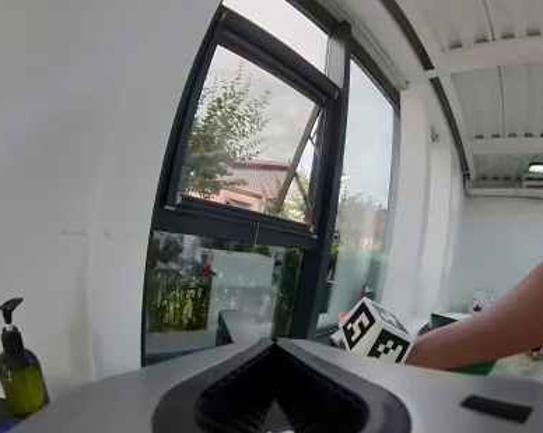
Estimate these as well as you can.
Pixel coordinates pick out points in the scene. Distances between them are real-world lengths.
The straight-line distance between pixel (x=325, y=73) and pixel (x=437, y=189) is 1867 mm.
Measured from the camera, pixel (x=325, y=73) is 1177 mm away.
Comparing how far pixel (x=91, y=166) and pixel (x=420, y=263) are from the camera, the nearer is pixel (x=91, y=166).
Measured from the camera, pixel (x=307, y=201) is 1047 mm away.
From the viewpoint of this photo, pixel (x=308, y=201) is 1045 mm away.
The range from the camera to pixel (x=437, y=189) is 2053 mm.
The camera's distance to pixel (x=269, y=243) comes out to 840 mm.
